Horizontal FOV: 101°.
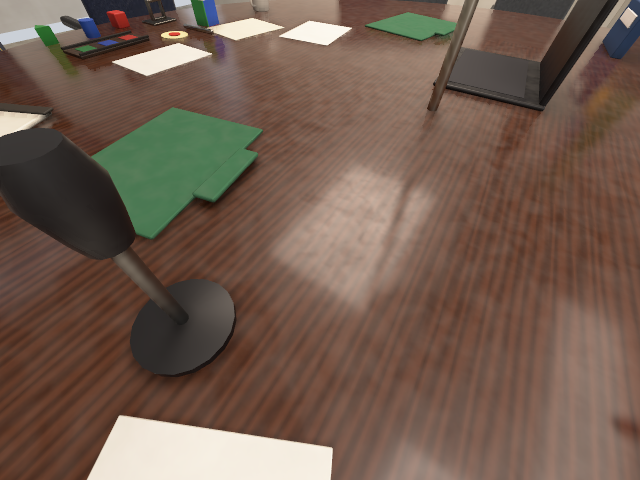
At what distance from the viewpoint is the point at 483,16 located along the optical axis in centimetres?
150.3

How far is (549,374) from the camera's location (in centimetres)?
31.4

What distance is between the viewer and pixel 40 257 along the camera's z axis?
15.21 inches

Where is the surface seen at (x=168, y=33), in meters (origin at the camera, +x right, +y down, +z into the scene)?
(-0.609, -0.830, 1.062)

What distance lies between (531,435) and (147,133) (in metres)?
0.812

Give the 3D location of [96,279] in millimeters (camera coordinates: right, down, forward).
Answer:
(-311, 55, 368)

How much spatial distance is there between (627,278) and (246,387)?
22.60 inches

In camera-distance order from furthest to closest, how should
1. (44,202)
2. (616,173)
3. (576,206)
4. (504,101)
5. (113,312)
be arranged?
(504,101) > (616,173) > (576,206) > (113,312) > (44,202)

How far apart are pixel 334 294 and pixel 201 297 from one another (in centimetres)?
17.5

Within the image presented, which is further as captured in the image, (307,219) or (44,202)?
(307,219)

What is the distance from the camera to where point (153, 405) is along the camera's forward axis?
279 millimetres

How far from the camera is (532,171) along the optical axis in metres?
0.572

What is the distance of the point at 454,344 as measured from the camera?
0.332 m

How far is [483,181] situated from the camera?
54.3cm

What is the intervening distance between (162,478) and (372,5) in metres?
2.132

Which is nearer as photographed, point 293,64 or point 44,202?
point 44,202

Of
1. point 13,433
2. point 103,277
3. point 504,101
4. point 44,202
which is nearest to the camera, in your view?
point 44,202

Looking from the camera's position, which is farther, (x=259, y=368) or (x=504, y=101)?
(x=504, y=101)

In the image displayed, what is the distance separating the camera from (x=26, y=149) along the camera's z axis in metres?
0.137

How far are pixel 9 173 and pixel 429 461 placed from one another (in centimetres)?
38.3

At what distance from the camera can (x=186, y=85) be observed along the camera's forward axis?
30.40 inches

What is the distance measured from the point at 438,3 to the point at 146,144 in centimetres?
205.5

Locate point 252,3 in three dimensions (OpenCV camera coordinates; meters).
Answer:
(-0.335, -1.172, 1.311)
